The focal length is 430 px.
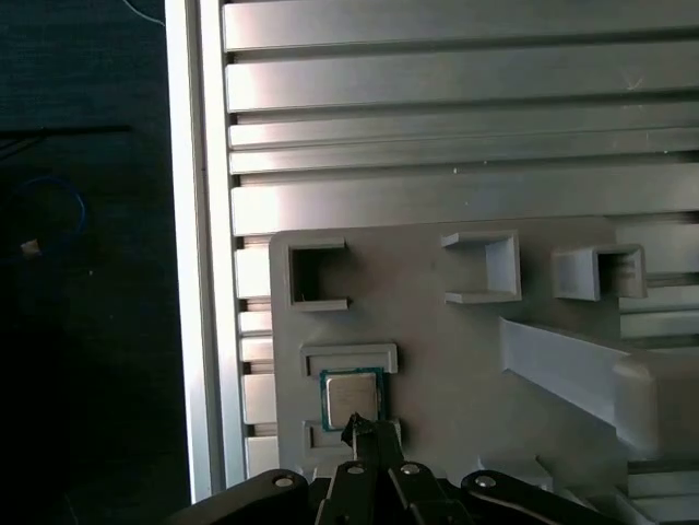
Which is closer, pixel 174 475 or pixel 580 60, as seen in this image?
pixel 580 60

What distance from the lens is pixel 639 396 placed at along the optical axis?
133 millimetres

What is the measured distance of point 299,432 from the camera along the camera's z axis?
0.880ft

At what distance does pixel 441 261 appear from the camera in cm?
27.0

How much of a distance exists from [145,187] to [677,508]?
119.5 centimetres

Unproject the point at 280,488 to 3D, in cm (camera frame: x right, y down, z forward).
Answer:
(-1.6, 5.1, 10.0)

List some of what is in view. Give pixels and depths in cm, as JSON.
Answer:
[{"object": "cpu", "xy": [350, 400], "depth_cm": 25.4}, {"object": "slatted metal table", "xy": [436, 108], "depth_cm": 27.9}, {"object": "grey fixture plate", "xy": [459, 362], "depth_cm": 26.9}]

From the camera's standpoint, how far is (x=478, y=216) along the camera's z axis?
0.276 metres

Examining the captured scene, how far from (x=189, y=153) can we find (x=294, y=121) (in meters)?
0.070

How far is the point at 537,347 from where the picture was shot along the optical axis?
22.3 centimetres

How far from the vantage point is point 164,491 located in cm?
111.8

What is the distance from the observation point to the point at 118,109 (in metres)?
1.132

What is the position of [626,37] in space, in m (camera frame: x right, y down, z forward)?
(0.182, -0.151, 0.281)

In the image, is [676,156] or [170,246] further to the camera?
[170,246]

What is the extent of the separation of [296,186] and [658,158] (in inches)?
9.30

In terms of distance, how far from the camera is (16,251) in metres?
1.130

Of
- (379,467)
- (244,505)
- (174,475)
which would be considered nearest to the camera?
(244,505)

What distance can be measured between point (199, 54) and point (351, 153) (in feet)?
0.394
